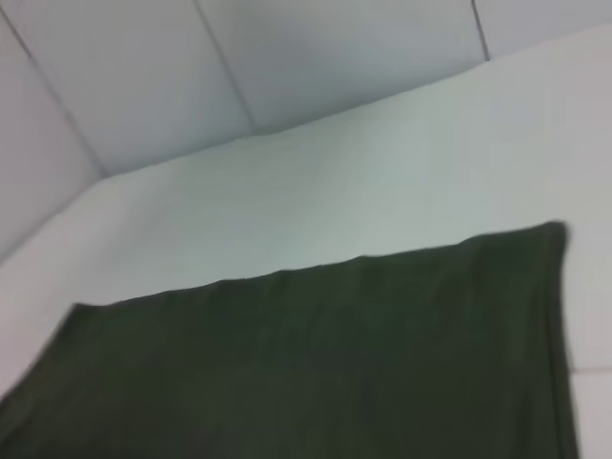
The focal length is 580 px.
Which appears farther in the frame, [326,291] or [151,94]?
[151,94]

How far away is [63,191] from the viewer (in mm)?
1091

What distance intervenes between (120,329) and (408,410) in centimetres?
35.2

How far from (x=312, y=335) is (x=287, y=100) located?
0.554 m

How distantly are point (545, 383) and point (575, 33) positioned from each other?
58.2 centimetres

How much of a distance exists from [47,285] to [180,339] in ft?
1.158

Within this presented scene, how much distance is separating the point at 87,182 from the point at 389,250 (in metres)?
0.805

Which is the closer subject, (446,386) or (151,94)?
(446,386)

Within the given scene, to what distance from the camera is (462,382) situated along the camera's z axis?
35.9cm

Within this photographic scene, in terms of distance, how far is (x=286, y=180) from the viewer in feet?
2.510

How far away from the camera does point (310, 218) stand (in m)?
0.640

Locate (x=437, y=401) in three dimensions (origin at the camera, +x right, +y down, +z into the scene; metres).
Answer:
(0.077, 0.103, 0.355)

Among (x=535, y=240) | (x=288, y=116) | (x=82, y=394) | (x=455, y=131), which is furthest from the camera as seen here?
(x=288, y=116)

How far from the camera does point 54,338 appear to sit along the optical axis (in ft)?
2.107

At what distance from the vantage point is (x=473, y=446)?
0.319 m

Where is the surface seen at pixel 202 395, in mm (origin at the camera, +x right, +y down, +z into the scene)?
(-85, 128, 454)

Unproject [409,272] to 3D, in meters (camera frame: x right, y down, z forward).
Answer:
(0.082, 0.034, 0.480)

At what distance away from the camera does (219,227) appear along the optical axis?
728mm

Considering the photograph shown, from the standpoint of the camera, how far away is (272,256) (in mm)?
603

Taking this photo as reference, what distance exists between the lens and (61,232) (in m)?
0.975

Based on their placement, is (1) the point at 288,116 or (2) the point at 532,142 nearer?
(2) the point at 532,142

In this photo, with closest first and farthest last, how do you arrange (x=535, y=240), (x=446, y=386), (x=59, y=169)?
(x=446, y=386) < (x=535, y=240) < (x=59, y=169)

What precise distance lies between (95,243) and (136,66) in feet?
1.052
